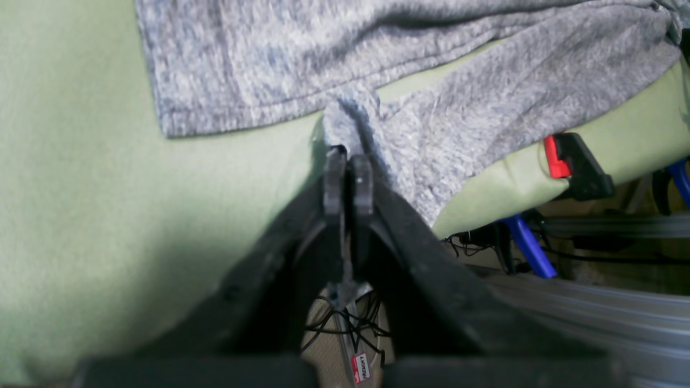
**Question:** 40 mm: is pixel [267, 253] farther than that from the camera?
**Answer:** Yes

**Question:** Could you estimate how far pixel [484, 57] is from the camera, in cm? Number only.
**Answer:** 17.4

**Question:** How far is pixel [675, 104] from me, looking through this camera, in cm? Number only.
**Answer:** 26.8

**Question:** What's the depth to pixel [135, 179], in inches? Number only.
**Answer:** 4.3

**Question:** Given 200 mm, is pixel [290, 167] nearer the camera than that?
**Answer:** Yes

